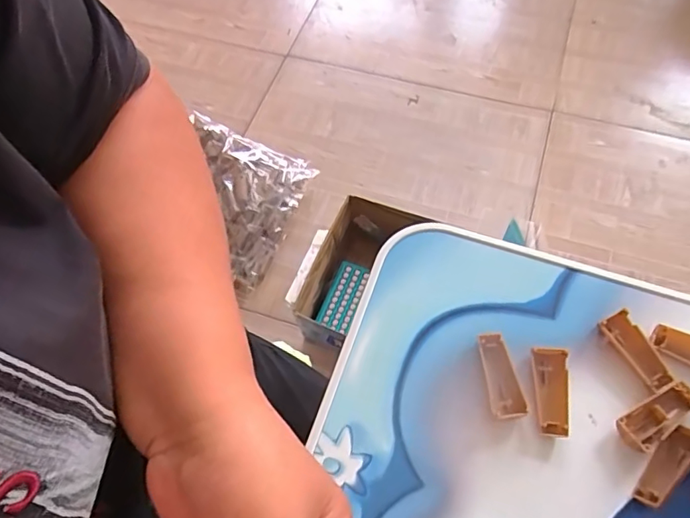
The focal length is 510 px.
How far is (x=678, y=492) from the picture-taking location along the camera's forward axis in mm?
271

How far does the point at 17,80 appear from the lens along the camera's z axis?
0.667 ft

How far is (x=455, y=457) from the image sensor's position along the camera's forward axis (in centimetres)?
28.6

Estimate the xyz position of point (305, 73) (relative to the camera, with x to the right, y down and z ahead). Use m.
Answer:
(-0.088, -0.416, 1.152)

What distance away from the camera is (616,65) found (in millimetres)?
1105

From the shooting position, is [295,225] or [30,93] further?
[295,225]

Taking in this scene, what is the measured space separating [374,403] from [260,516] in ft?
0.387

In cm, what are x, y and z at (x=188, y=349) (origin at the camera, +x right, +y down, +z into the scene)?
(-6.7, 3.9, 22.1)

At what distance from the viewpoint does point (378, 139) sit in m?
1.033

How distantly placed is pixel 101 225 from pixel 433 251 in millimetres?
200

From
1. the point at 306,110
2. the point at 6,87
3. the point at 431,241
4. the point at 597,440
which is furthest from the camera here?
the point at 306,110

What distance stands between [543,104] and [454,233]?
867 mm

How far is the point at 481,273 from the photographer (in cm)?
33.3

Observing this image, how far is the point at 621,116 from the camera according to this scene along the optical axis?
1.076 m

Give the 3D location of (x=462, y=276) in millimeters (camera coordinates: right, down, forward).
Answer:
(77, 11, 334)

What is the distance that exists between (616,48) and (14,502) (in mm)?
1401

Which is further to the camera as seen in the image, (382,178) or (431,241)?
(382,178)

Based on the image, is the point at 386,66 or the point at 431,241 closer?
the point at 431,241

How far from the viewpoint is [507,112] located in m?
1.081

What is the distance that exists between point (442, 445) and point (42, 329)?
0.210 meters

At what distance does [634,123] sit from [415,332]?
1.004 meters

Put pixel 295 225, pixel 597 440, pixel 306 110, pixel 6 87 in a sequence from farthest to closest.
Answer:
pixel 306 110
pixel 295 225
pixel 597 440
pixel 6 87

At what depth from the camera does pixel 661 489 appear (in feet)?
0.872
